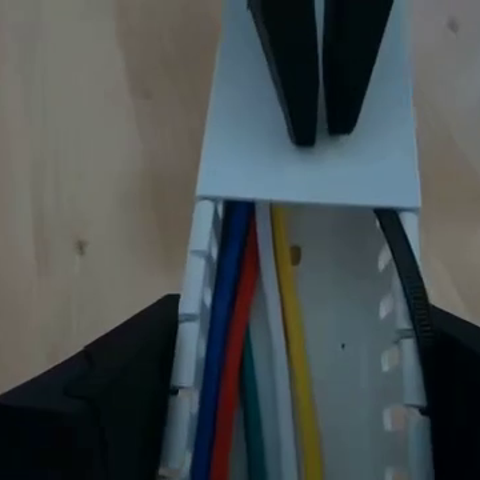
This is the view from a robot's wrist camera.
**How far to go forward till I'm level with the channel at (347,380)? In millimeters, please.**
7 millimeters.

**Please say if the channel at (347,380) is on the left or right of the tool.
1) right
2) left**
1) right

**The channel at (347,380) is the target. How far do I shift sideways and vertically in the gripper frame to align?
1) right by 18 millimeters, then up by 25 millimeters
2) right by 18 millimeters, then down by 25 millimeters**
2) right by 18 millimeters, then down by 25 millimeters

